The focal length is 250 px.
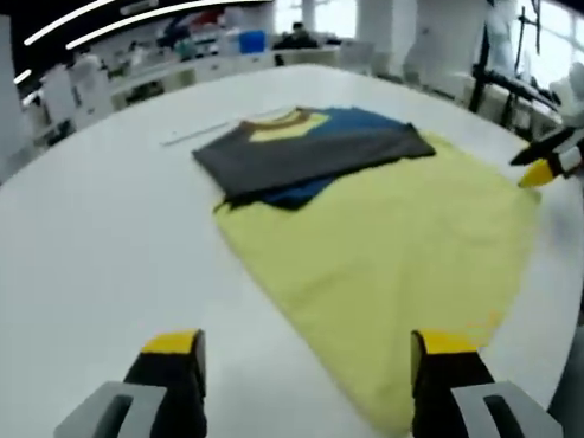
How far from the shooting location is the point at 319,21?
14.203 ft

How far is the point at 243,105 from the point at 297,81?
0.296 meters

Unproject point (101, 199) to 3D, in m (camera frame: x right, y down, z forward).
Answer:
(-0.268, -0.030, 0.278)

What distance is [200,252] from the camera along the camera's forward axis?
199 mm

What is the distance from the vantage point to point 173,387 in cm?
6.4

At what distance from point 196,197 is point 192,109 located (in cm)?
39.7

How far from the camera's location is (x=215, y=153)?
32.6cm

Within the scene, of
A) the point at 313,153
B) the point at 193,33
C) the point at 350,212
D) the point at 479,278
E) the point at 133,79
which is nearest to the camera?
the point at 479,278

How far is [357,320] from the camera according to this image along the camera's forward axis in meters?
0.147

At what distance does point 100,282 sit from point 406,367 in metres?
0.252

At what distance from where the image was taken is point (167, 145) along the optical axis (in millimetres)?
384

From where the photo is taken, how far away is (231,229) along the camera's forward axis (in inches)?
8.41

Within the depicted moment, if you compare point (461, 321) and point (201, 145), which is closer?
point (461, 321)

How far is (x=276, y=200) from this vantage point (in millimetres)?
237

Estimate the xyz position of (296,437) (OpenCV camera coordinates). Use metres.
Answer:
(0.000, 0.114, 0.095)

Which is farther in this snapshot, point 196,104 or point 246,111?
point 196,104

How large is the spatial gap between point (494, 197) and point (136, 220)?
1.375 feet

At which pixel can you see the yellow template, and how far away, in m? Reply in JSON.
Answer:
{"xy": [391, 257], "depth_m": 0.183}

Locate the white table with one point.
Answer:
(71, 257)
